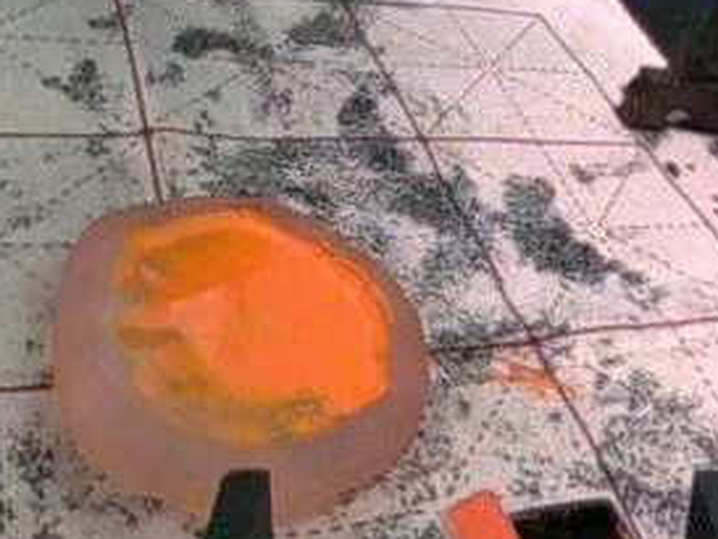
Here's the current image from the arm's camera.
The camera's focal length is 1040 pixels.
Seen from the camera, of point <167, 351> and point <332, 14> the further one is point <332, 14>.
The scene depth at point <435, 487> is 0.261 meters.
The camera sees point <501, 117> at a depth of 0.399 meters.
